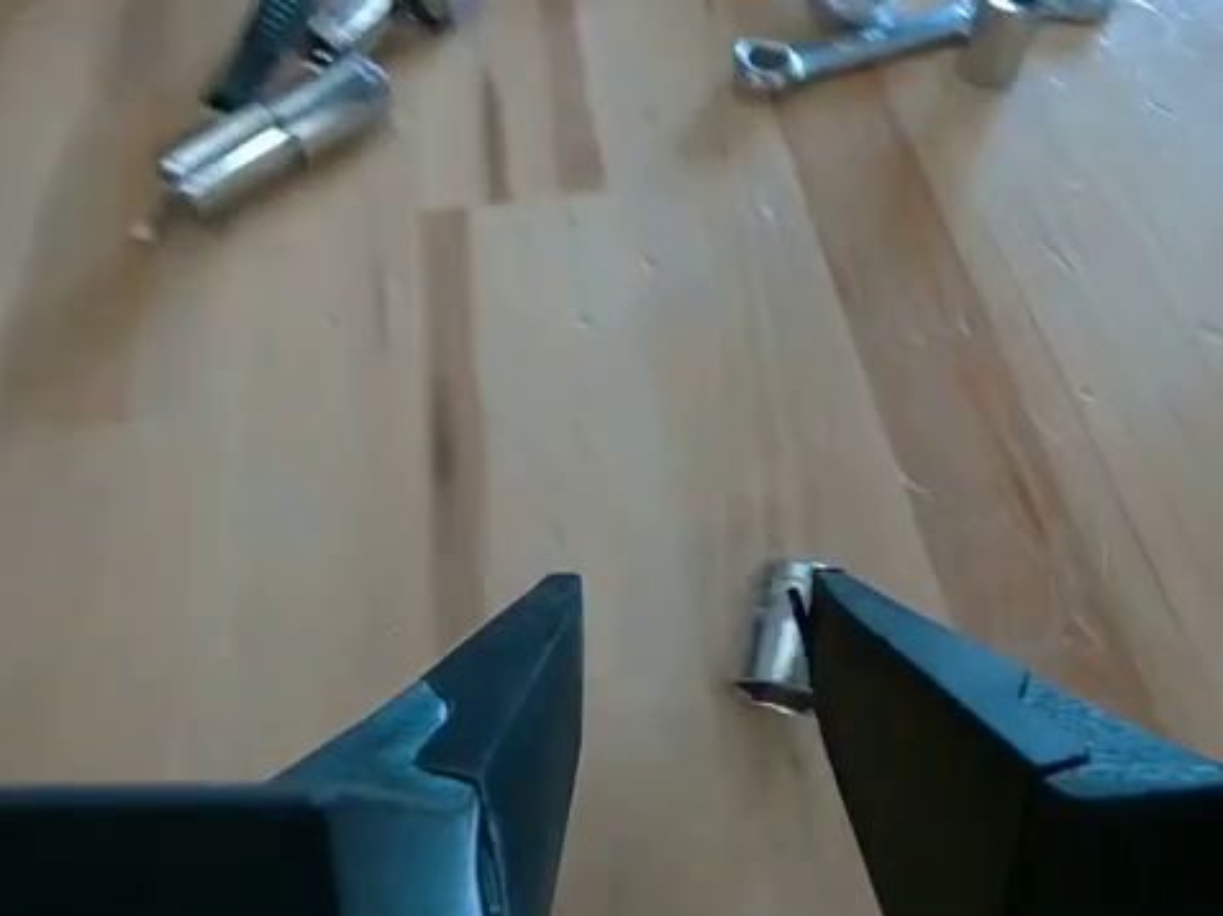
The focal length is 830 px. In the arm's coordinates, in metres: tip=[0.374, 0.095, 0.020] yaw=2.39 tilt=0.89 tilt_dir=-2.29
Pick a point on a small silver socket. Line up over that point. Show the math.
Small silver socket: at (778, 637)
Spot straight below the gripper: (695, 679)
Error right in the image ≈ 0.014 m
Error up in the image ≈ 0.007 m
Image right, in the arm's axes = (cos(yaw), sin(yaw)) = (cos(2.39), sin(2.39)) = (-0.731, 0.683)
Image up, in the arm's axes = (-sin(yaw), cos(yaw)) = (-0.683, -0.731)
Move = error right · image right + error up · image up = 0.014 · (-0.731, 0.683) + 0.007 · (-0.683, -0.731) = (-0.015, 0.004) m
Goal = tip + move = (0.374, 0.095) + (-0.015, 0.004) = (0.359, 0.099) m
Length of the move = √((-0.015)² + 0.004²) = 0.016 m
Already lined up (within 0.02 m)? 0.016 < 0.02, so yes
